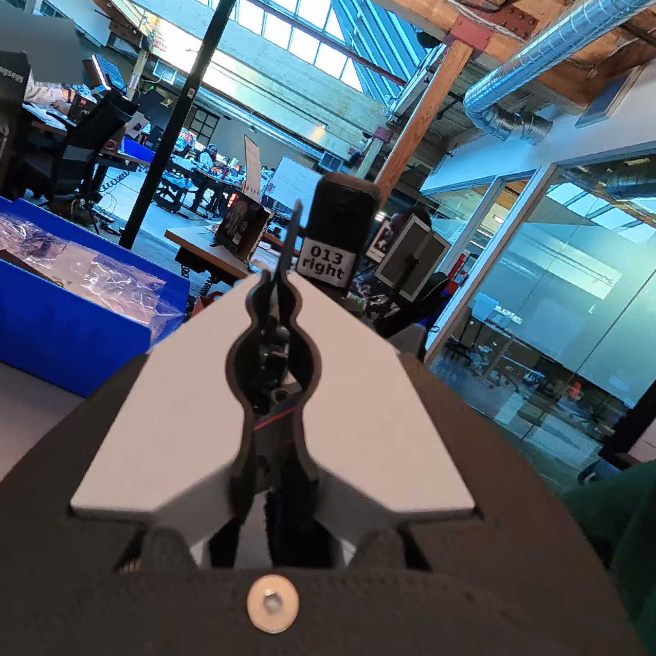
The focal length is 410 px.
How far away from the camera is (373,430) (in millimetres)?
78

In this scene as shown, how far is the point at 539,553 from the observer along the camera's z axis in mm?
63

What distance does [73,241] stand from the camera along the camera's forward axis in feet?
1.676

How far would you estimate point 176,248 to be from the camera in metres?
3.955

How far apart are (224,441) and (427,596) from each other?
38 millimetres

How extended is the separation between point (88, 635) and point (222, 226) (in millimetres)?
2104

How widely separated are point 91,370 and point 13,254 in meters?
0.220

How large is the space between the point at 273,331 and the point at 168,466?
0.098 metres

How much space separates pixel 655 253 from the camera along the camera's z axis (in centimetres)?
324.1

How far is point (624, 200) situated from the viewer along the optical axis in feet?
12.099

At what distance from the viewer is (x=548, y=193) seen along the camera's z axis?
4.207 meters

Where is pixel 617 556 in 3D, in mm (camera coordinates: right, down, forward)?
(211, 169, 346)

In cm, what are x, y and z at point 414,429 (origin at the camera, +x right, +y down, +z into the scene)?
(1.5, 1.8, 7.9)

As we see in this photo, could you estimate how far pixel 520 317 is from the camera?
4024 mm

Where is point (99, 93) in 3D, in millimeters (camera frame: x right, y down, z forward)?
(-1504, -1542, 2490)

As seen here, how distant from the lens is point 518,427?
14.433 ft
